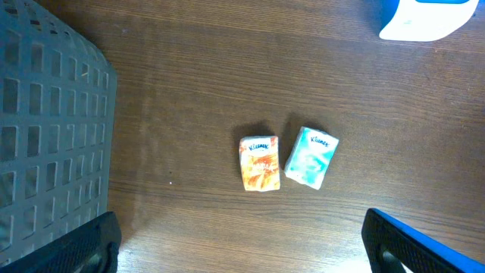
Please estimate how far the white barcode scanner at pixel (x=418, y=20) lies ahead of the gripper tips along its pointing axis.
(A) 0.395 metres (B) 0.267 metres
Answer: (B)
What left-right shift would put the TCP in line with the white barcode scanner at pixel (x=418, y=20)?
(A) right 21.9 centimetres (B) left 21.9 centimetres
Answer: (A)
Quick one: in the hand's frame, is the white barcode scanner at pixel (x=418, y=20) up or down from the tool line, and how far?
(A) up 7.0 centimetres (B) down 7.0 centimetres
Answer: (A)
